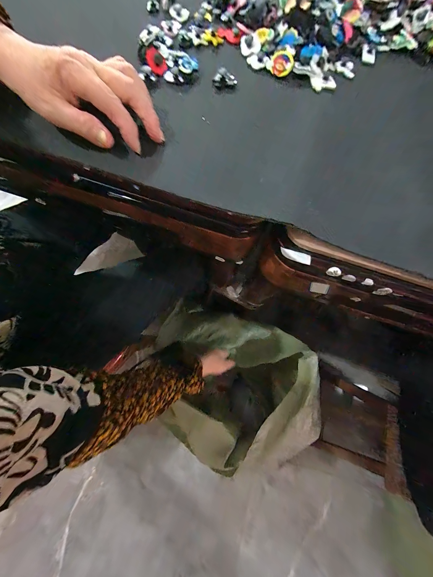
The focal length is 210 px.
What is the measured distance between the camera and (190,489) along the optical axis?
773 millimetres

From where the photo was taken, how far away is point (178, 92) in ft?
0.850

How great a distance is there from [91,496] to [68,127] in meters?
1.108

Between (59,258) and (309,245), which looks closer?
(309,245)

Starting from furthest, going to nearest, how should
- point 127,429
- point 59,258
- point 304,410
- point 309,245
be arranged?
point 304,410 → point 59,258 → point 127,429 → point 309,245

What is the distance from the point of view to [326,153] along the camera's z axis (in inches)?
13.55

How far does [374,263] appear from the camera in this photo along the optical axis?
8.40 inches

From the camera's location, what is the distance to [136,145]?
0.222m

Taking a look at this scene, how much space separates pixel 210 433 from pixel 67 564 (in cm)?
93.5

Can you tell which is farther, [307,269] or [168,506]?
[168,506]

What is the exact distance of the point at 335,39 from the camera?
278mm

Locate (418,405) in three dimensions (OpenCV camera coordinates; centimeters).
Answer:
(38.3, 22.2, 40.3)

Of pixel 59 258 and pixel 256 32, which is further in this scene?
pixel 59 258

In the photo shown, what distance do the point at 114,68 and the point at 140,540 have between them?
1196mm

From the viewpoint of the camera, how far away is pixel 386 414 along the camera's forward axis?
1.434 ft

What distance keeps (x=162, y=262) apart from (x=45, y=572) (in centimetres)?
110.6

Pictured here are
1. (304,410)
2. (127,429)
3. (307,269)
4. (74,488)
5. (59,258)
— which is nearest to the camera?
(307,269)

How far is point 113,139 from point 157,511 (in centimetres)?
112.6

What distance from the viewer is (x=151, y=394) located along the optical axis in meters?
0.341

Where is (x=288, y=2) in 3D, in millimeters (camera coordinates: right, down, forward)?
(95, -374, 278)

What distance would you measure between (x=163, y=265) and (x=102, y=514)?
91.8 centimetres

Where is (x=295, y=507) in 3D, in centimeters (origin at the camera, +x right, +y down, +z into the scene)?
(31.3, 86.6, 84.2)

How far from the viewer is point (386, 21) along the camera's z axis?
31.1cm
